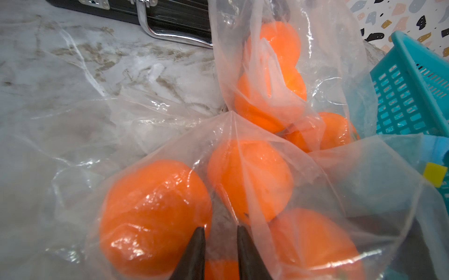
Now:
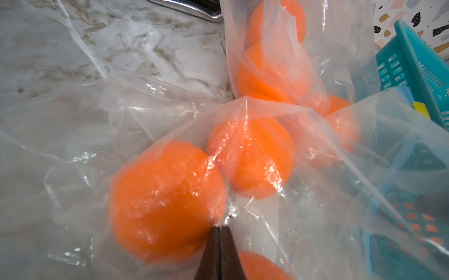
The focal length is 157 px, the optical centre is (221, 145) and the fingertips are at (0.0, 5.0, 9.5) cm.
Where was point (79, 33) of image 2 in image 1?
[92, 73]
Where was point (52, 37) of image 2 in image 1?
[69, 79]
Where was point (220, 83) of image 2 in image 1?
[219, 105]
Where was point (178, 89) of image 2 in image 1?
[180, 106]
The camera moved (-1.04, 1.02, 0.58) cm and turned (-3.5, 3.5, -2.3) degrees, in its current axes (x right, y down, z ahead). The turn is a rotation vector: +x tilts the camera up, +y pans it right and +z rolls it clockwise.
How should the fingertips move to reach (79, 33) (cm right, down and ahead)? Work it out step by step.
Match in image 1: (92, 73)
Lens distortion: small, but non-square pixels can throw off triangulation
Depth by eye: about 13.9 cm
Right of the camera: about -12.6 cm
Down from the camera: about -9.4 cm
From the fingertips = (right, down, depth) - fingertips = (-12.6, -9.4, 13.9) - (0.0, 5.0, 9.5) = (-12.6, -14.4, 4.4) cm
Is that point where the fingertips would close? no
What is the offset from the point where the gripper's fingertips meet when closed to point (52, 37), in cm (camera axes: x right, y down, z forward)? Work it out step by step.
Match in image 1: (69, 79)
Lens distortion: small, but non-square pixels can throw off triangulation
Depth by eye: about 13.0 cm
Right of the camera: about -13.9 cm
Down from the camera: about -8.4 cm
From the fingertips = (right, down, depth) - fingertips = (-13.9, -8.4, 13.0) - (0.0, 5.0, 9.5) = (-13.9, -13.4, 3.5) cm
Is that point where the fingertips would close? no
